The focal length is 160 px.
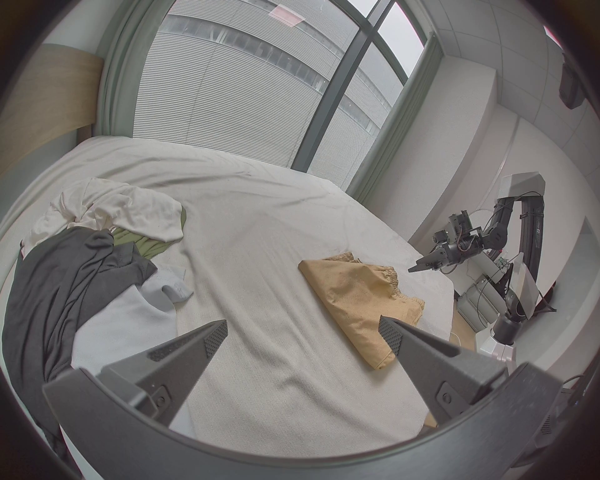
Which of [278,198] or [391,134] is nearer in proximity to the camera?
[278,198]

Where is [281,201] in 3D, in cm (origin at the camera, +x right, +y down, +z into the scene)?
(-6.7, -14.4, 59.6)

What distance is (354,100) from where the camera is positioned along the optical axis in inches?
45.79

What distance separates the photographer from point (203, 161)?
0.645m

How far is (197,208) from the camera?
0.364 metres

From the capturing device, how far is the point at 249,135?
41.79 inches

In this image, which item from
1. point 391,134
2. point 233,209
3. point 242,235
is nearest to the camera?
point 242,235

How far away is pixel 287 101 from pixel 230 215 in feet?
3.919

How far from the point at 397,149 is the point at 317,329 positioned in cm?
223.8

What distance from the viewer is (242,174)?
67.6cm

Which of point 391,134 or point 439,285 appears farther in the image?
point 391,134

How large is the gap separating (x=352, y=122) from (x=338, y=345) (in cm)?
177.1

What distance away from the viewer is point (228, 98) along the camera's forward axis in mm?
813

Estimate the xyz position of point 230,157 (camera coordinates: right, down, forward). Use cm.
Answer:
(-42.6, -51.2, 88.5)

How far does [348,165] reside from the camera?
166.3 cm

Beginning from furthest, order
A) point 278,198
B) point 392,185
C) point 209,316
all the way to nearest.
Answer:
1. point 392,185
2. point 278,198
3. point 209,316

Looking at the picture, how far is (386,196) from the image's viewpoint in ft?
6.120

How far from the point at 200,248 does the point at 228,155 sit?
0.881m

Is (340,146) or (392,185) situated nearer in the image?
(340,146)

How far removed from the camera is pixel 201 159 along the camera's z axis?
0.650 metres

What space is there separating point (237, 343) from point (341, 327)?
17.6 cm

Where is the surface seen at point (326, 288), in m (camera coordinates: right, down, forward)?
(0.053, 0.092, 0.302)

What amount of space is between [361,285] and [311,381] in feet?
0.791
